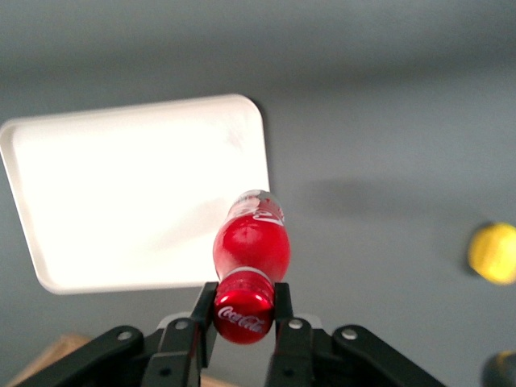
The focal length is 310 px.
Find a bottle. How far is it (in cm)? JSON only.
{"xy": [251, 246], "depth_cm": 17.9}
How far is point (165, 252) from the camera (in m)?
0.474
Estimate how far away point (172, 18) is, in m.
0.399
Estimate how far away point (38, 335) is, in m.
0.521
